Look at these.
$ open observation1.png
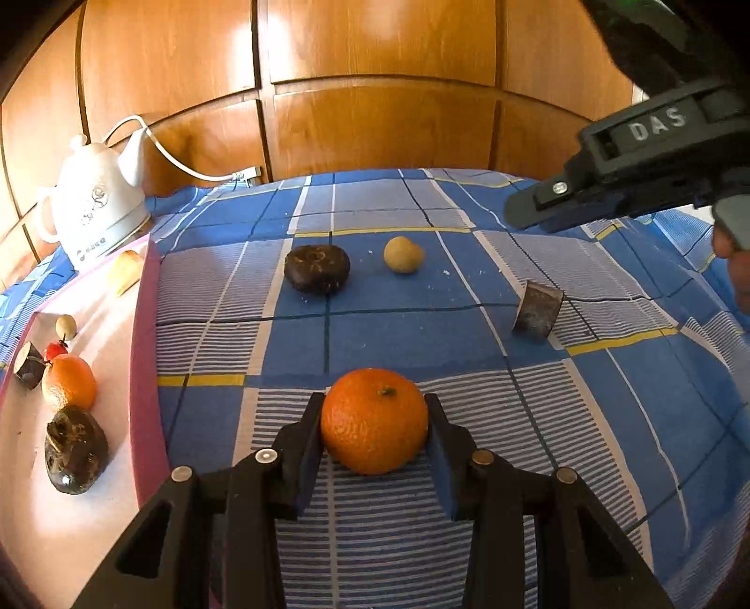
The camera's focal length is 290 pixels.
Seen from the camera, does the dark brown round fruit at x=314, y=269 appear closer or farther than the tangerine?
Farther.
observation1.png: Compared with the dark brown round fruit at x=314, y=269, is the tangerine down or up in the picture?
Down.
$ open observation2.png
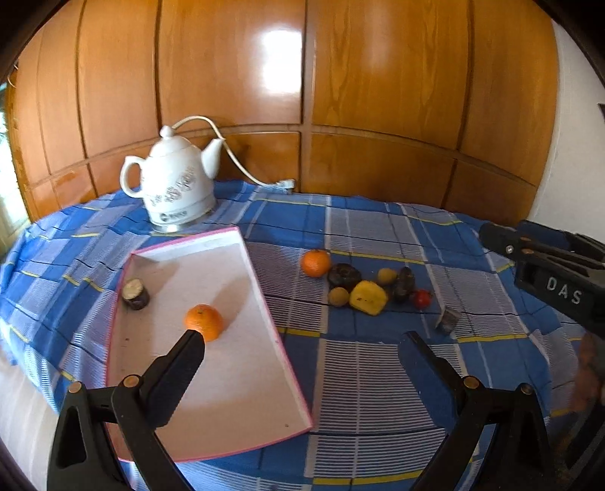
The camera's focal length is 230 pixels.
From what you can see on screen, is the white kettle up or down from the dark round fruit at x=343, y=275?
Up.
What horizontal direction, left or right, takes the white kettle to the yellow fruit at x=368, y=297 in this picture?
Right.
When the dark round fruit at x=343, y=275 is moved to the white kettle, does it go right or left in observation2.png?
Left.
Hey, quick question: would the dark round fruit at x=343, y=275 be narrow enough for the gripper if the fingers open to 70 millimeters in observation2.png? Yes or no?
Yes.
